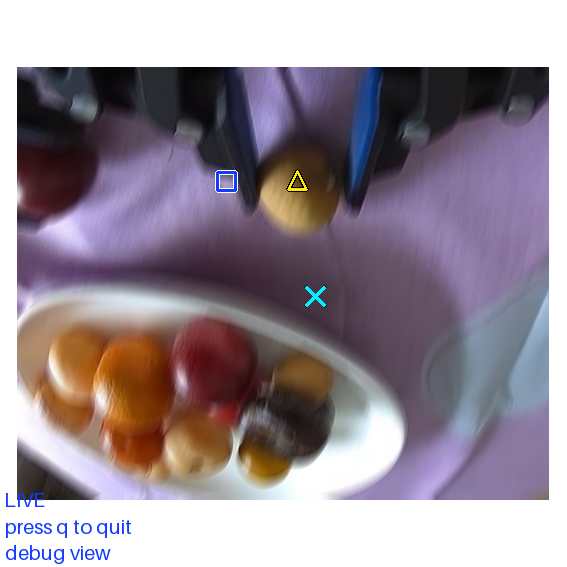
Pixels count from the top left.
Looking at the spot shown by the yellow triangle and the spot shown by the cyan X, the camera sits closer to the spot shown by the yellow triangle.
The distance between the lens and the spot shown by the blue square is 13 cm.
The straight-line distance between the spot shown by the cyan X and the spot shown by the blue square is 7 cm.
